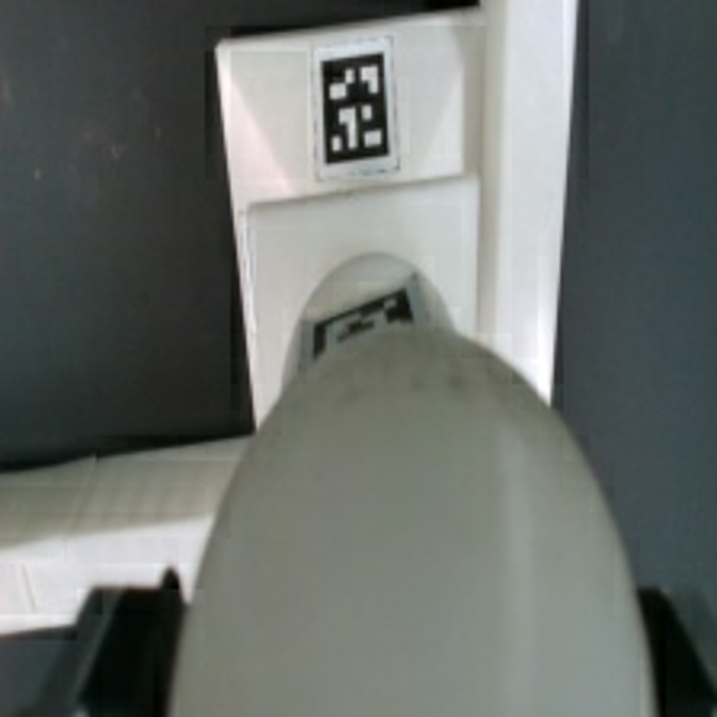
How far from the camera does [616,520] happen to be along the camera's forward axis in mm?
227

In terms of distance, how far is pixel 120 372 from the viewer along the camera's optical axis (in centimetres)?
19.5

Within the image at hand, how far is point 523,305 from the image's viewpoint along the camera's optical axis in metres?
0.166

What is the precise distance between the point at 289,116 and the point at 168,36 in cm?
4.5

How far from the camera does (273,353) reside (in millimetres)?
128

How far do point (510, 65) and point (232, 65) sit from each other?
85mm

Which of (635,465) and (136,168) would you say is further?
(635,465)

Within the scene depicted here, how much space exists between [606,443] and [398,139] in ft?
0.407

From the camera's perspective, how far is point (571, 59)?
14.7 cm

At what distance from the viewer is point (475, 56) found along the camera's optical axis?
16.3cm

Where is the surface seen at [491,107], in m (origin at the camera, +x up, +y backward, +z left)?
(0.044, -0.160, -0.040)

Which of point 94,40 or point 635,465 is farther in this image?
point 635,465

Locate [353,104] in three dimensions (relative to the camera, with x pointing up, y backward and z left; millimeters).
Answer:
(44, -159, 3)

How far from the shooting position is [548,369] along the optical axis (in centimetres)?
17.2

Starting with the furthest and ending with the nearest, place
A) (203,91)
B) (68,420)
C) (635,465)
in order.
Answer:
(635,465) > (68,420) > (203,91)

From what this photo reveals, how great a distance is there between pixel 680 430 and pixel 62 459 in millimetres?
256

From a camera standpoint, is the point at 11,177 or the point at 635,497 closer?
the point at 11,177

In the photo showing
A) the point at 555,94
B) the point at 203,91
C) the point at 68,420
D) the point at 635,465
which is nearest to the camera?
the point at 555,94

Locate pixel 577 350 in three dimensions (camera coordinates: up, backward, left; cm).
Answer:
(0.1, -20.5, -8.6)

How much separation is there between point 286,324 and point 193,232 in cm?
7.5

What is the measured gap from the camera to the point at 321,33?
16.1cm

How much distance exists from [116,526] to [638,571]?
0.223 m

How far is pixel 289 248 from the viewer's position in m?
0.122
